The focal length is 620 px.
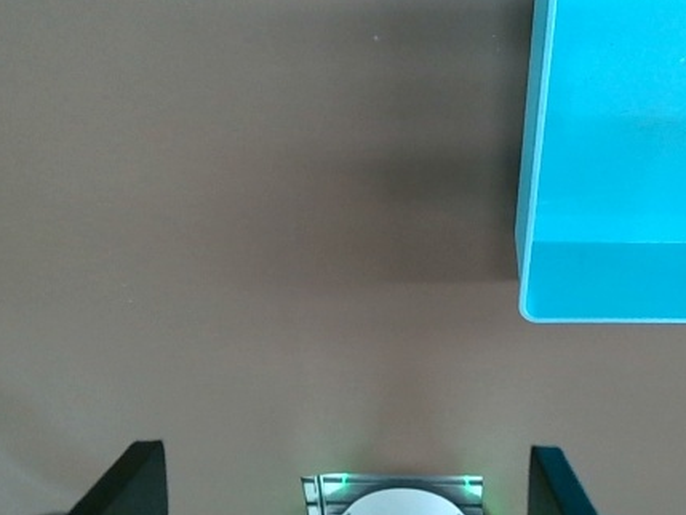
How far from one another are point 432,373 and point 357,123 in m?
0.256

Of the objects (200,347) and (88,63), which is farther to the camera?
(200,347)

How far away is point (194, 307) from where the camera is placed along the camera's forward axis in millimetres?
584

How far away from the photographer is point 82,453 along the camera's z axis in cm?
70.4

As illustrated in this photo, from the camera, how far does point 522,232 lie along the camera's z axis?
0.432 m

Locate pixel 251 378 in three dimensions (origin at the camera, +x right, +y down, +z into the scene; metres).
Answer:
(-0.088, 0.118, 0.622)

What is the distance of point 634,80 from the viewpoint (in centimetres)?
43.3

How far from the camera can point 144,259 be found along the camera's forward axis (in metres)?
0.562

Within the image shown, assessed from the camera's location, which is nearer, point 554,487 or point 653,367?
point 554,487

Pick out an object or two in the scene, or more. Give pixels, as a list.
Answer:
- bin (550, 170)

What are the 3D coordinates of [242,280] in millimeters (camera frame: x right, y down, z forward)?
(-89, 20, 562)

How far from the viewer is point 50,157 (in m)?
0.521

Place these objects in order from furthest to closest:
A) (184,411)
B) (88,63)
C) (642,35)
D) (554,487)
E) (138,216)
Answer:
(184,411)
(138,216)
(88,63)
(642,35)
(554,487)

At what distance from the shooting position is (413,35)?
0.437m

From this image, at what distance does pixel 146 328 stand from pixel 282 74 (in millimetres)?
285

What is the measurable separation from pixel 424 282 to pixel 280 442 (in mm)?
251

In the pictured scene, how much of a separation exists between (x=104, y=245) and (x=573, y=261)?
400 millimetres

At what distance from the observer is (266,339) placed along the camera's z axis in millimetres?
594
